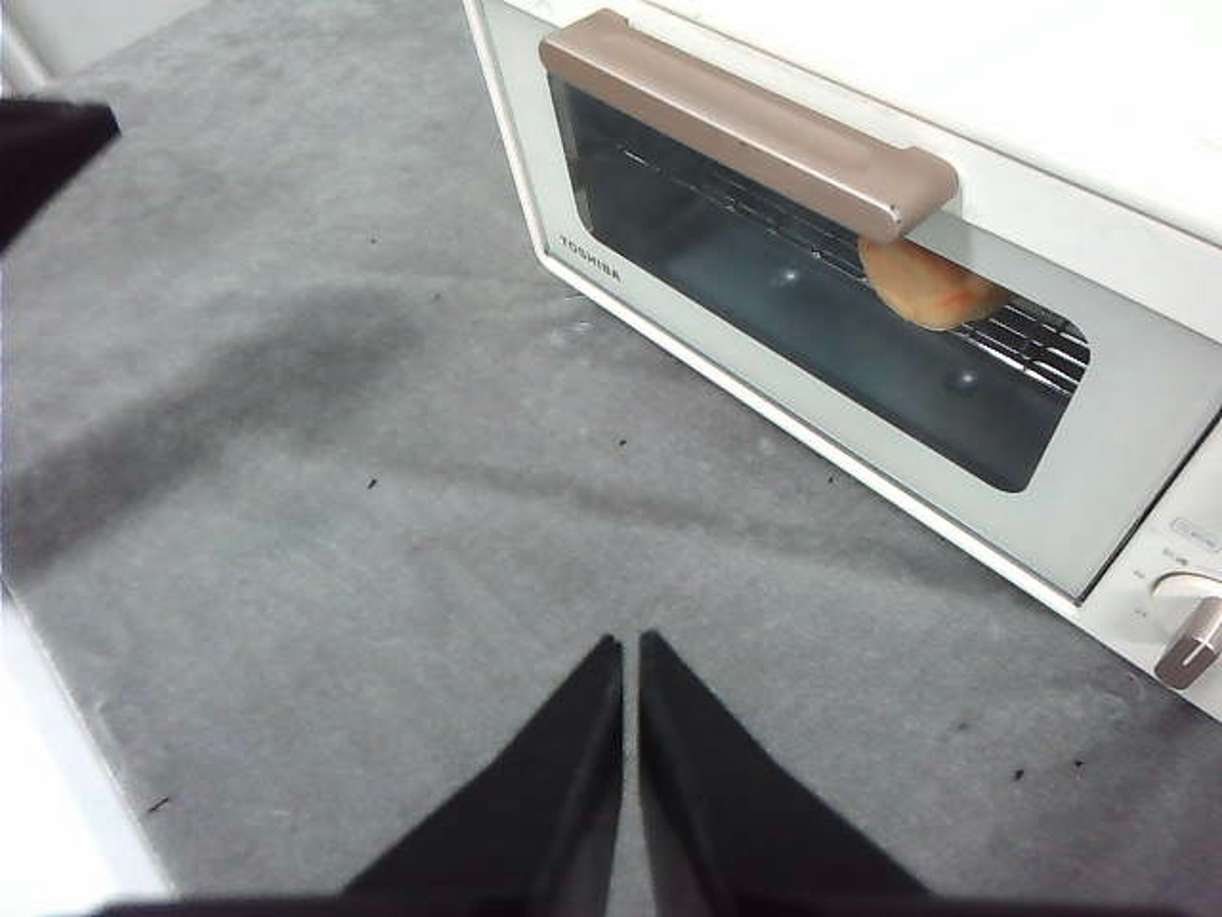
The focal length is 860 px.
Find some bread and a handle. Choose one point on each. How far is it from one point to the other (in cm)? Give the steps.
Bread: at (927, 287), depth ~ 29.1 cm
Handle: at (842, 172), depth ~ 22.5 cm
Offset in the image plane ~ 4.8 cm
Depth offset = 29.1 - 22.5 = 6.6 cm
Total distance = sqrt(offset in the image plane**2 + depth offset**2) = sqrt(4.8**2 + 6.6**2) = 8.2 cm
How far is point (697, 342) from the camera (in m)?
0.407
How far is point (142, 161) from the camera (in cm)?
59.3
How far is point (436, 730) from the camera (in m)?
0.351
